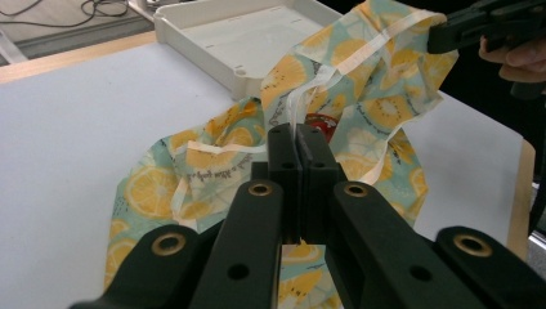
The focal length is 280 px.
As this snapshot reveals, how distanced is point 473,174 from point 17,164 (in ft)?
1.63

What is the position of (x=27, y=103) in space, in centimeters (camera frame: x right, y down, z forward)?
(-25.0, -5.2, 28.3)

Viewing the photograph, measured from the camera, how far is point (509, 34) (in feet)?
0.70

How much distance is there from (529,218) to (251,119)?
34.9cm

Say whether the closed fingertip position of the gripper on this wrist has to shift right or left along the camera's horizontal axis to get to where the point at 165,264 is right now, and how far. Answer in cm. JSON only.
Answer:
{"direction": "left", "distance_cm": 2.6}

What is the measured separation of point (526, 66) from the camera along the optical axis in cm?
24.7

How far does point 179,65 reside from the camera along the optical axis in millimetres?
381

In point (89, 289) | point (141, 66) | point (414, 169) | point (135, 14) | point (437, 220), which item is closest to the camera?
point (89, 289)

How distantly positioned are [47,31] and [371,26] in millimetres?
1777

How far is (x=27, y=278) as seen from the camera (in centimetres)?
18.6

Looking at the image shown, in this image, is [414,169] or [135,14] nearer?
[414,169]

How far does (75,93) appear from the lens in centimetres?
30.6

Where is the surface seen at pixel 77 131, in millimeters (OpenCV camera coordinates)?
(-192, -22, 273)

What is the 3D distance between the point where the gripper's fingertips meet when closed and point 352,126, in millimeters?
143

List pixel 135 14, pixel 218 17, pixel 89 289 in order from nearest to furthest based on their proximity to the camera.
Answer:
pixel 89 289 < pixel 218 17 < pixel 135 14

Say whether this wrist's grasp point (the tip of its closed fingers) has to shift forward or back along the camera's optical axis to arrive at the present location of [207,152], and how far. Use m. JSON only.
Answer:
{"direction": "forward", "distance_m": 0.108}

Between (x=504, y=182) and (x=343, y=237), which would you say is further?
(x=504, y=182)

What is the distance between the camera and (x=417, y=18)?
0.21m

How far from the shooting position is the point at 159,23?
0.38 metres

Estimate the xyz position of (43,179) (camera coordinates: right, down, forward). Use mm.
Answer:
(-194, 21, 233)

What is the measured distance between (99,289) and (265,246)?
19.2cm

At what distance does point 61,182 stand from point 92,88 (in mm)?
131

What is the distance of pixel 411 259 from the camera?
0.176 ft

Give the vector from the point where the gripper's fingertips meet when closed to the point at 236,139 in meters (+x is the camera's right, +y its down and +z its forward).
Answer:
(-0.038, -0.009, 0.146)

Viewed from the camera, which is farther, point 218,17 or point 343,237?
point 218,17

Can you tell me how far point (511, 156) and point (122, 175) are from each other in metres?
0.51

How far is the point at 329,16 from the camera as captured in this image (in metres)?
0.54
